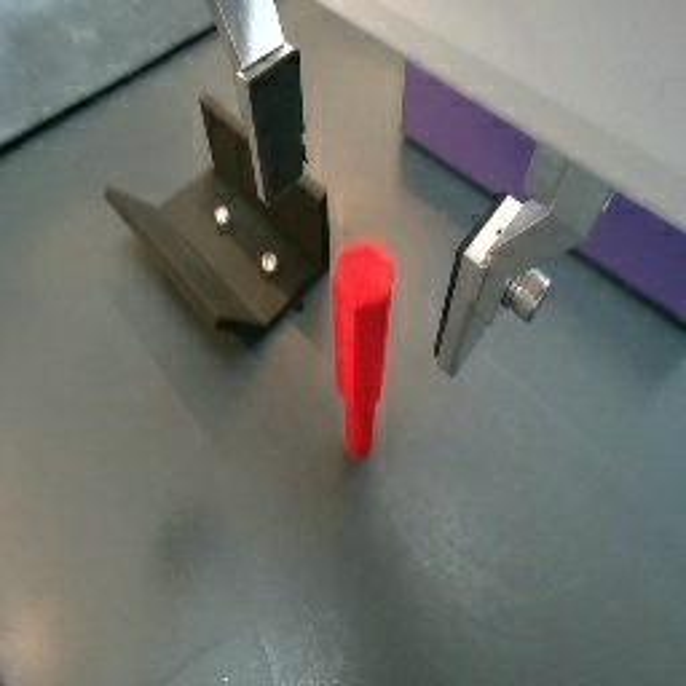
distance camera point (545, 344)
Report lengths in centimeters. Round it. Approximately 25 centimeters
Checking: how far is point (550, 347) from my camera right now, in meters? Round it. Approximately 0.25 meters
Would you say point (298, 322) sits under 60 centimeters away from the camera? Yes
